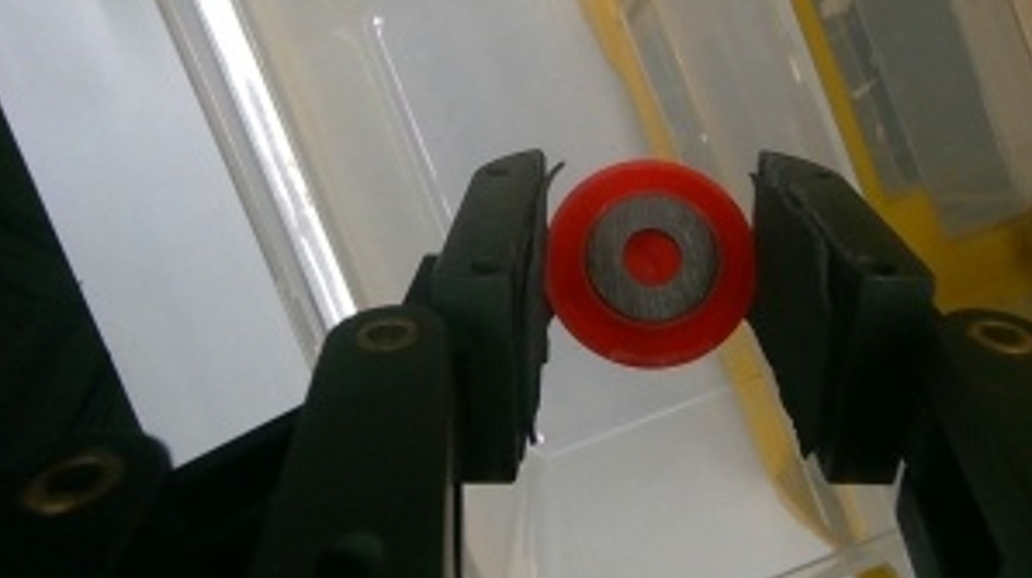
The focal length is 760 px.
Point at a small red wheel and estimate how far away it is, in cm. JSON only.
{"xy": [649, 247], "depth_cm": 9.1}
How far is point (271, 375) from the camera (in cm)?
37.8
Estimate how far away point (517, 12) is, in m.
0.386
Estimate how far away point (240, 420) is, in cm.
37.7
